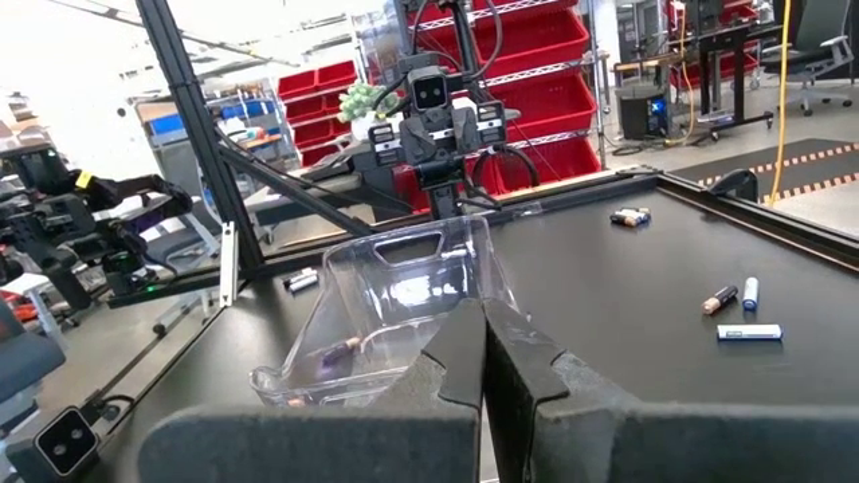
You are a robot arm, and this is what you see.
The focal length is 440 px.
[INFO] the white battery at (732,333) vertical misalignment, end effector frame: down 13.6 cm
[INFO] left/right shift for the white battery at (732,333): right 23.3 cm
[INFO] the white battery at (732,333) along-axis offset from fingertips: 21.2 cm
